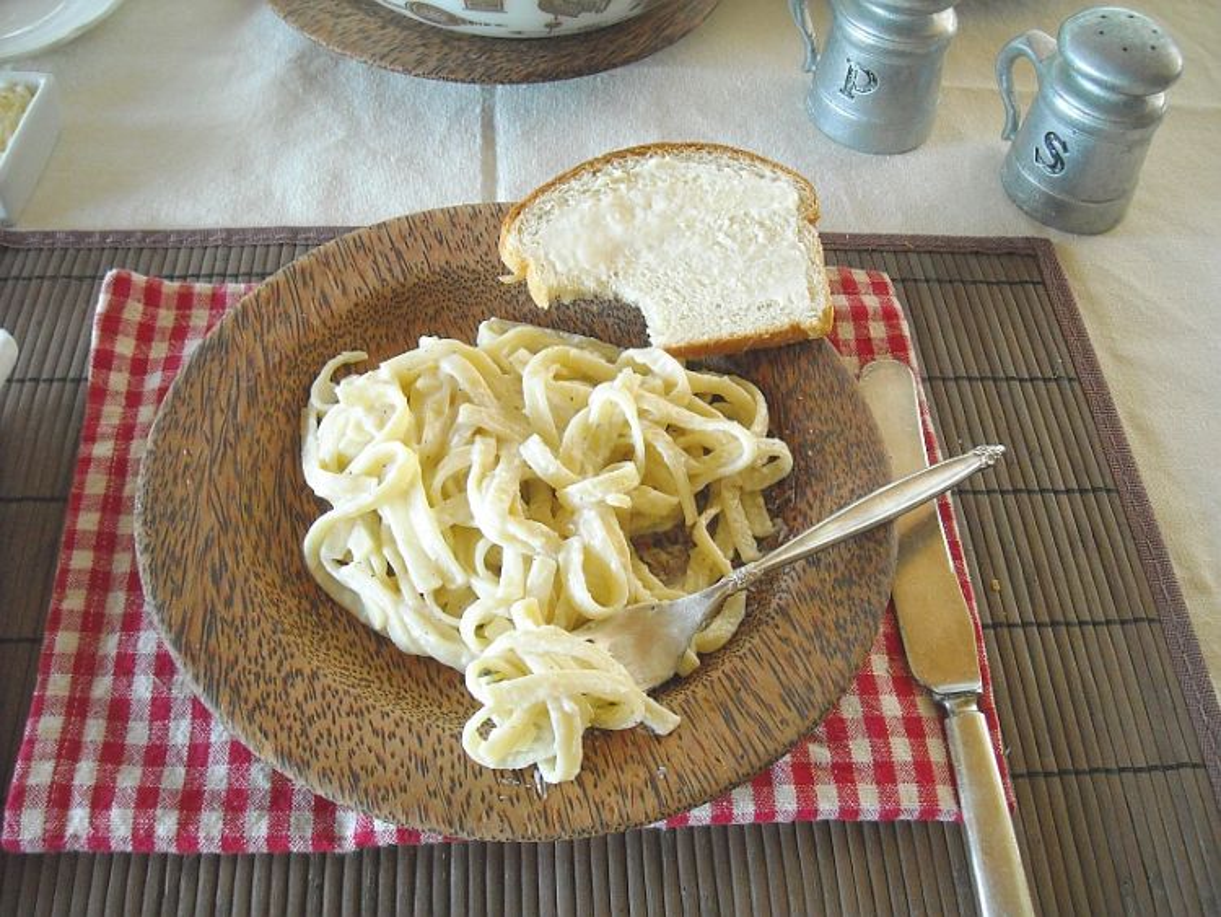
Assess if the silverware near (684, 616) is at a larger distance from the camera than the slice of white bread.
no
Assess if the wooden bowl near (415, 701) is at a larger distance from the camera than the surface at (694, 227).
no
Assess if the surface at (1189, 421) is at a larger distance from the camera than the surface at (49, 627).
yes
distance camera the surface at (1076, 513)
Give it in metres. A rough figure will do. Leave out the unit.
0.65
